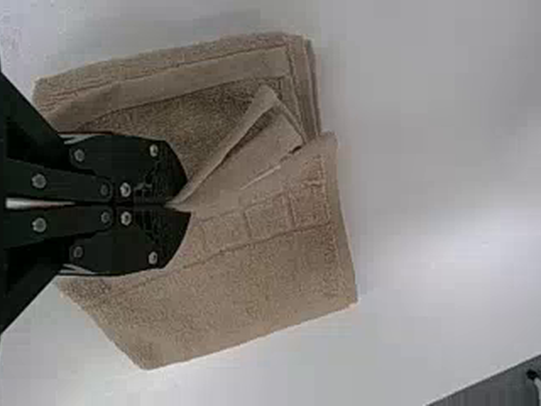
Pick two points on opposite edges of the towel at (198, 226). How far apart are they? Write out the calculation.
Actual size ≈ 22.3 cm
Edges: (166, 51), (221, 349)
Size in pixels = √((221 - 166)² + (349 - 51)²) = 303 px
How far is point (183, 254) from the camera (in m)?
0.26
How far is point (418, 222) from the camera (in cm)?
32.9
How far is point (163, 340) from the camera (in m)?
0.28
